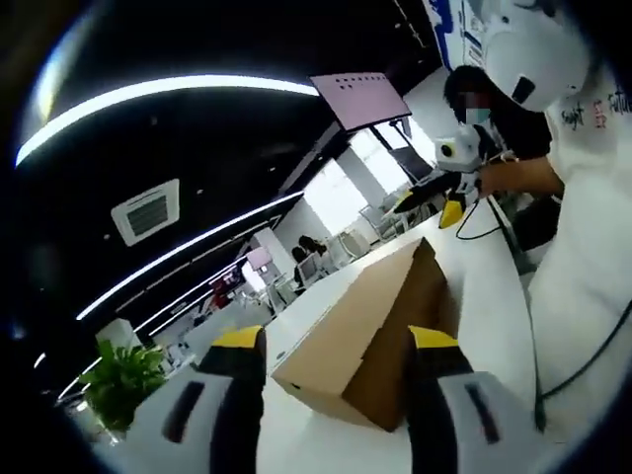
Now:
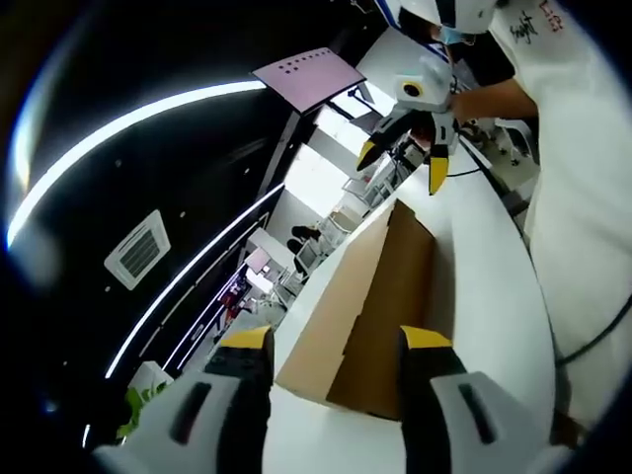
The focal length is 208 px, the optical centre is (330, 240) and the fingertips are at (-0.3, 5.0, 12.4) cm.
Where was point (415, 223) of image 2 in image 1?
[433, 263]
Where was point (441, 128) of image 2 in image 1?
[464, 183]
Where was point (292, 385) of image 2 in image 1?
[295, 382]
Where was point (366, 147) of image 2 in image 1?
[407, 194]
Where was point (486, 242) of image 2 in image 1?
[492, 294]
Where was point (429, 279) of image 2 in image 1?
[434, 317]
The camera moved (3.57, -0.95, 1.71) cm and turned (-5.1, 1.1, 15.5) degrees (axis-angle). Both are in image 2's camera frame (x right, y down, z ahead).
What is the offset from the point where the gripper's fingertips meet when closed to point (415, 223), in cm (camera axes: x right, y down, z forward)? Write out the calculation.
Match in image 1: (433, 263)
Lens distortion: too large to triangulate
Depth by eye ≈ 31.7 cm
Right of the camera ≈ 13.6 cm
Down from the camera ≈ -2.7 cm
Offset = (right, down, depth) − fingertips = (13.6, -2.7, 31.7) − (-0.3, 5.0, 12.4) = (13.9, -7.7, 19.3) cm
Would closing now pinch that exact spot? no
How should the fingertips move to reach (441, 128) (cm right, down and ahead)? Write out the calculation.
Match in image 1: (464, 183)
Lens distortion: too large to triangulate
Depth by eye ≈ 22.2 cm
Right of the camera ≈ 14.9 cm
Down from the camera ≈ -15.0 cm
Offset = (right, down, depth) − fingertips = (14.9, -15.0, 22.2) − (-0.3, 5.0, 12.4) = (15.2, -20.0, 9.8) cm
Would closing now pinch that exact spot? no
